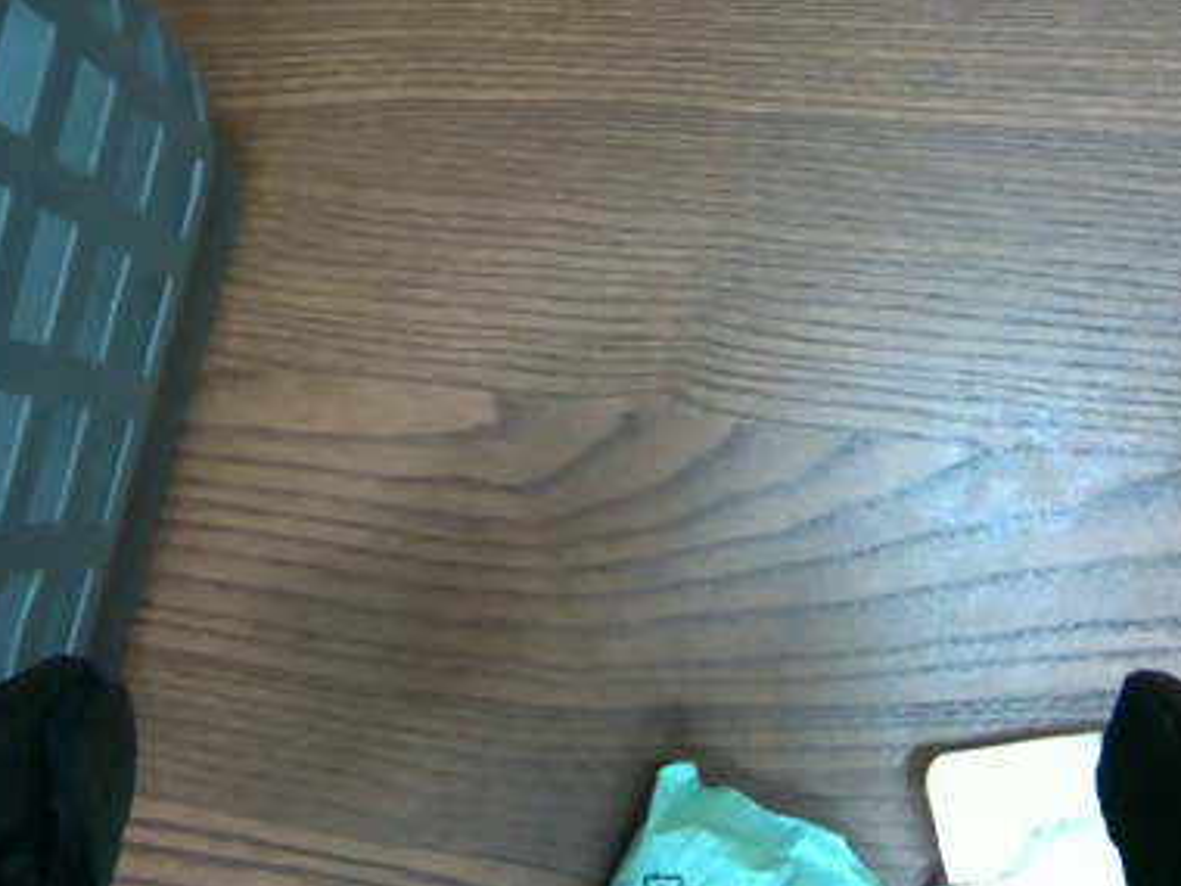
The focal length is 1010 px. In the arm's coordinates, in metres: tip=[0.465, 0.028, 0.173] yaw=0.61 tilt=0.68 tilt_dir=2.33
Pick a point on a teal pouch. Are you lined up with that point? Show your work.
Teal pouch: pixel (744, 862)
Spot straight below the gripper: (681, 626)
Error right in the picture: about 0.016 m
Error up in the picture: about -0.053 m
Picture right, in the arm's axes = (cos(yaw), sin(yaw)) = (cos(0.61), sin(0.61)) = (0.820, 0.573)
Picture up, in the arm's axes = (-sin(yaw), cos(yaw)) = (-0.573, 0.820)
Move = error right * picture right + error up * picture up = 0.016 * (0.820, 0.573) + (-0.053) * (-0.573, 0.820) = (0.043, -0.034) m
New position = tip + move = (0.465, 0.028) + (0.043, -0.034) = (0.508, -0.006) m
Length of the move = sqrt(0.043^2 + (-0.034)^2) = 0.055 m
Lined up (within 0.02 m)? 0.055 >= 0.02, so no
